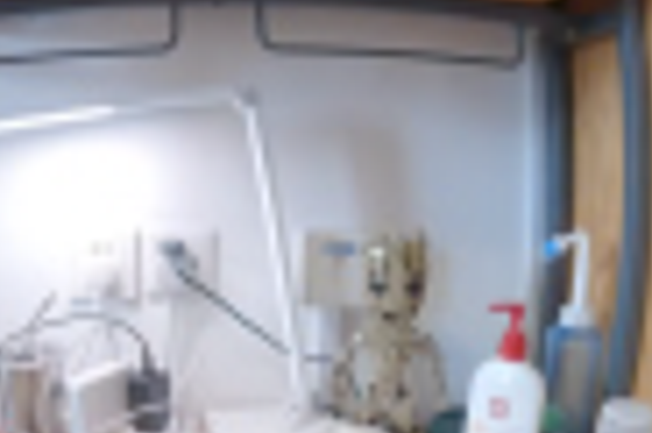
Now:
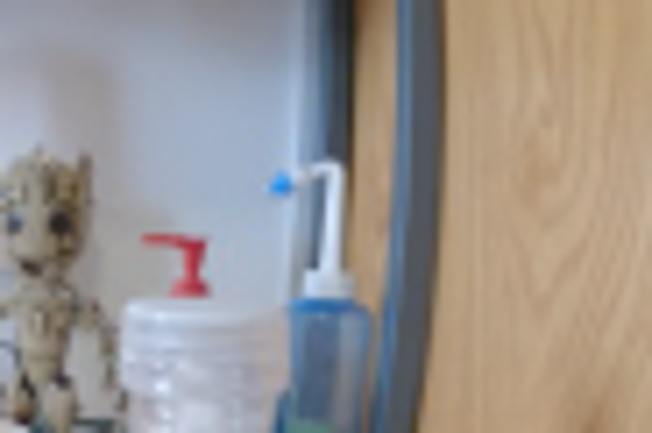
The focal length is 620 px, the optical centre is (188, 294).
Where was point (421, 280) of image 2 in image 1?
[637, 314]
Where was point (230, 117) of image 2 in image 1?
[484, 170]
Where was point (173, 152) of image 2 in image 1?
[445, 201]
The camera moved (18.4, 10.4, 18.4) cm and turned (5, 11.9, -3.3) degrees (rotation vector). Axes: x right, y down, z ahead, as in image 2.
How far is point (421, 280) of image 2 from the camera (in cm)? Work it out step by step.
Same point in image 1: (637, 314)
Lens distortion: too large to triangulate
Depth: about 41.2 cm
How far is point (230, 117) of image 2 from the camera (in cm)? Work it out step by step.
Same point in image 1: (484, 170)
Lens distortion: too large to triangulate
Depth: about 60.1 cm
